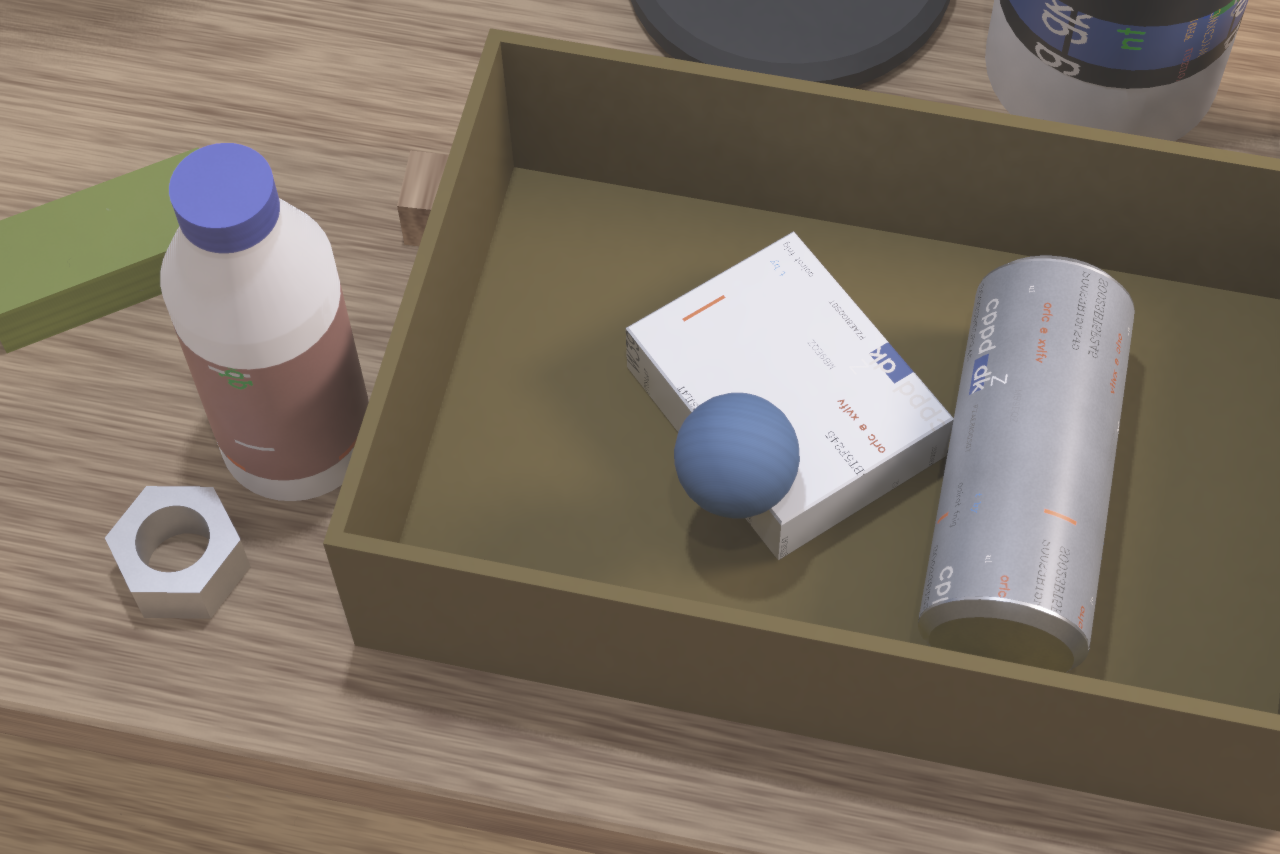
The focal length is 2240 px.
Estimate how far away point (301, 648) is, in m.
0.732
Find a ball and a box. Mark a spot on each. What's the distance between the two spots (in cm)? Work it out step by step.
Ball: at (737, 455), depth ≈ 68.9 cm
Box: at (804, 371), depth ≈ 74.6 cm
Gap in the image plane ≈ 3.7 cm
Depth gap = 74.6 - 68.9 = 5.7 cm
Distance = √(gap in the image plane² + depth gap²) = √(3.7² + 5.7²) = 6.8 cm
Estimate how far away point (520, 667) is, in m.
0.717
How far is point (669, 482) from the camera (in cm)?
75.7
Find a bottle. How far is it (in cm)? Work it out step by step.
Location: (262, 326)
Edges: (179, 342), (344, 300)
Size in the image = √((344 - 179)² + (342 - 300)²) = 170 px
Real size ≈ 5.2 cm
Depth = focal length · real size / size in the image = 2240 · 5.2 / 170 = 68.5 cm
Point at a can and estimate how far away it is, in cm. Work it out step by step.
Location: (1030, 466)
Edges: (949, 444), (1112, 473)
Size in the image = √((1112 - 949)² + (473 - 444)²) = 166 px
Real size ≈ 5.2 cm
Depth = focal length · real size / size in the image = 2240 · 5.2 / 166 = 70.2 cm
